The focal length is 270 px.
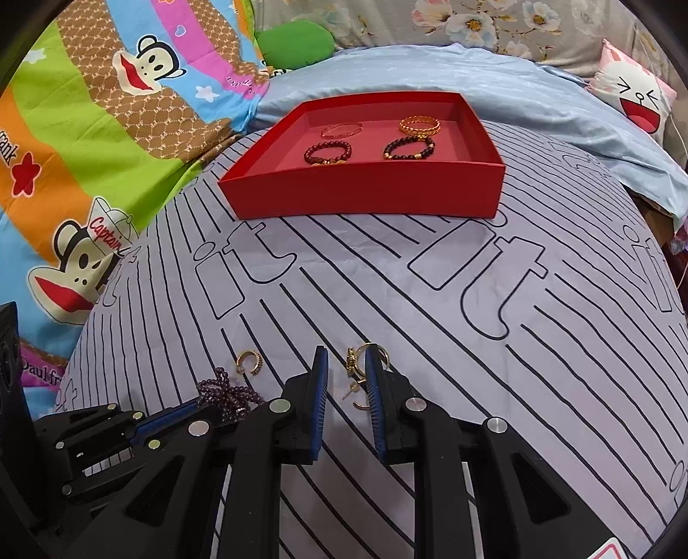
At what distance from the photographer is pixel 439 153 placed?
259mm

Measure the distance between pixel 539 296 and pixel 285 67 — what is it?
113.7 centimetres

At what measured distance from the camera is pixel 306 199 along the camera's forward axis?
0.700ft

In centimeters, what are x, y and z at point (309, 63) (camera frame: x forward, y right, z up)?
(78.3, -14.4, 91.2)

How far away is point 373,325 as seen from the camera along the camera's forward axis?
0.158 metres

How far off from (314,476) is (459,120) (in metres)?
0.419

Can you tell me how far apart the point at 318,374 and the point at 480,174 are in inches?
6.46

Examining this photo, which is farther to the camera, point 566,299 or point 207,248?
point 207,248

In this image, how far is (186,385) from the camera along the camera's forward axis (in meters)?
0.156

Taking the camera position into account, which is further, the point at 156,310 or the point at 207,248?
the point at 207,248

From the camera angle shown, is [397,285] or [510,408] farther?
[397,285]

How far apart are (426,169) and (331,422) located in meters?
0.170

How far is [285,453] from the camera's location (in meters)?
0.064

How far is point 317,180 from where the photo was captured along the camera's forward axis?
19.3cm

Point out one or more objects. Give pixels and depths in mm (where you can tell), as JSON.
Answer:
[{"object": "colourful cartoon blanket", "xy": [86, 151]}, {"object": "pale blue sheet", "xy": [429, 65]}, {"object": "red tray", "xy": [365, 198], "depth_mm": 200}]

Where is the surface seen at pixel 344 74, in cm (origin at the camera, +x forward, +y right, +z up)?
(50.7, -0.3, 53.9)

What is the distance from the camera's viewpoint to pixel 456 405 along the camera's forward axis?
12.1 cm

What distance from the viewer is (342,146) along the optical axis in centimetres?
30.3
